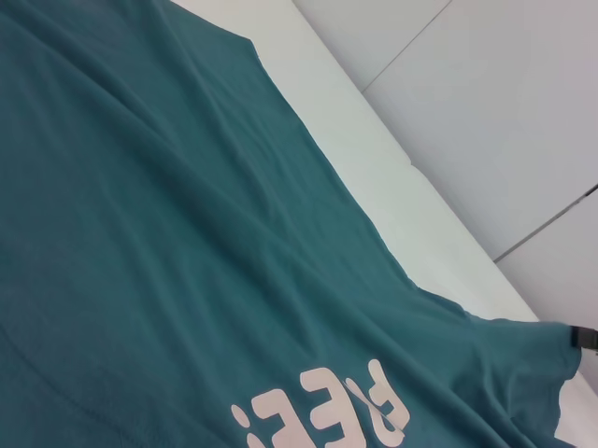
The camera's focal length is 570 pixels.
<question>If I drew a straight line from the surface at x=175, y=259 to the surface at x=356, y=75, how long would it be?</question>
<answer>32.1 inches</answer>
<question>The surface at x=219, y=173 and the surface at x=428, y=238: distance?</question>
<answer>14.6 inches</answer>
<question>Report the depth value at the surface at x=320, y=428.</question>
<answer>12.4 inches</answer>
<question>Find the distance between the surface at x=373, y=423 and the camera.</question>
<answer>13.8 inches</answer>
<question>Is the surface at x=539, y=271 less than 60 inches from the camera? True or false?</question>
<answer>true</answer>
